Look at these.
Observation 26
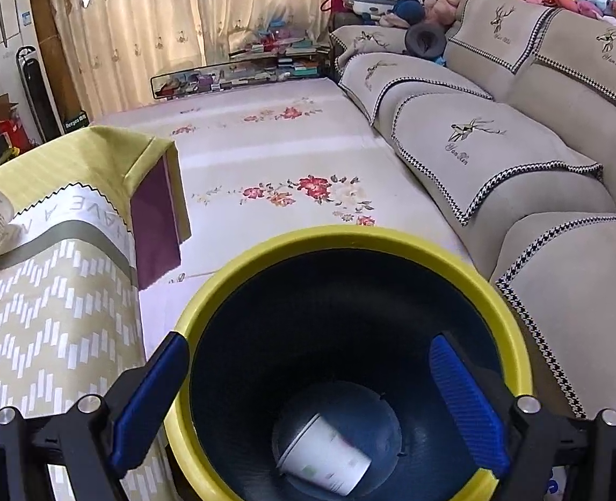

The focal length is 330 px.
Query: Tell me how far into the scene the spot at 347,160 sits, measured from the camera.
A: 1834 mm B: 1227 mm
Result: B
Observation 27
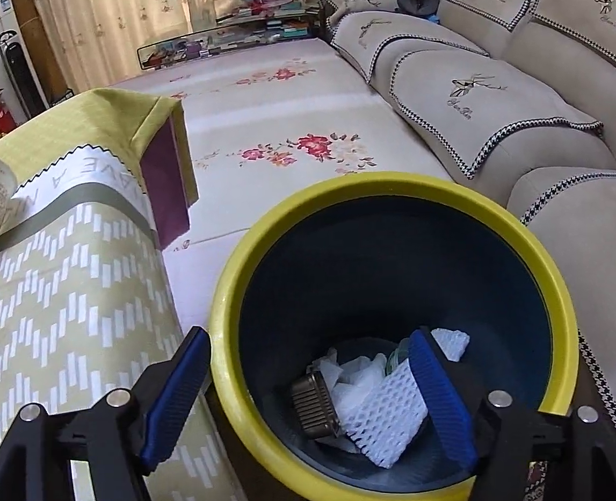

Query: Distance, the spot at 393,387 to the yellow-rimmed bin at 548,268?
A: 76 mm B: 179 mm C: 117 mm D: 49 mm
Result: B
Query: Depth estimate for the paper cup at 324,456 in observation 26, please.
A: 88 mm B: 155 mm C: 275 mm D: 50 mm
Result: C
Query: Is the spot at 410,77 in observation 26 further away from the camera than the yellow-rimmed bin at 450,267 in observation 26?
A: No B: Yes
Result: B
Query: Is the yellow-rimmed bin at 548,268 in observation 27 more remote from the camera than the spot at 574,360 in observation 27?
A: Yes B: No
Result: A
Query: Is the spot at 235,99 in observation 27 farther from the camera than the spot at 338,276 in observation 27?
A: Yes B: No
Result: A
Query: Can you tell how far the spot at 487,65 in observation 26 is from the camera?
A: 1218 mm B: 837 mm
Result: A
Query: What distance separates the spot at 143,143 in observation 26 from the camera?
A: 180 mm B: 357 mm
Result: B
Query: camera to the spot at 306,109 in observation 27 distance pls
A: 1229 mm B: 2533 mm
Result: A
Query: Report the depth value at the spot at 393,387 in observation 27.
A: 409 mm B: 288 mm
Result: B
